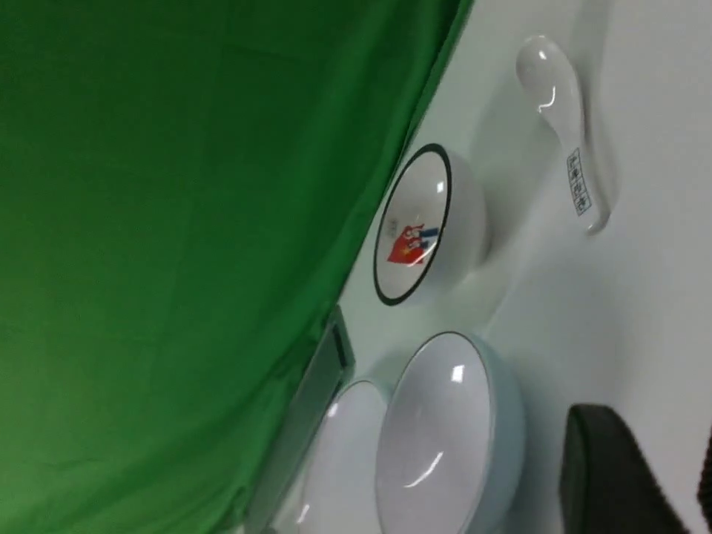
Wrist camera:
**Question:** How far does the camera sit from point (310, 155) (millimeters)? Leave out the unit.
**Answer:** 636

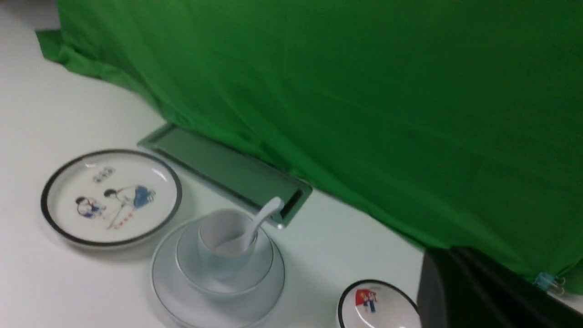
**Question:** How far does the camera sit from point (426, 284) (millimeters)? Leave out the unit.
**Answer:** 116

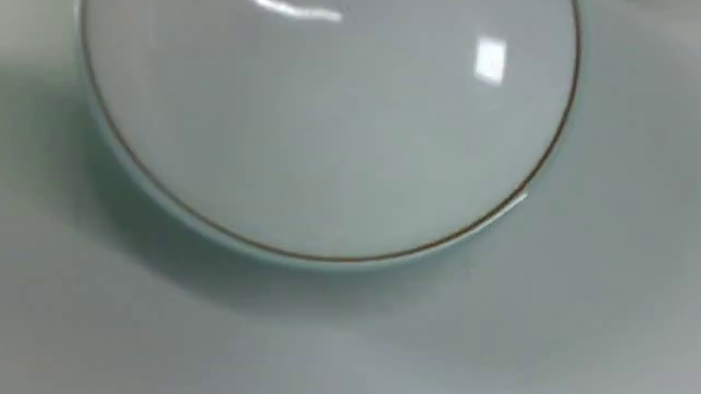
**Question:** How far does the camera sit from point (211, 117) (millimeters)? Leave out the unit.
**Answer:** 290

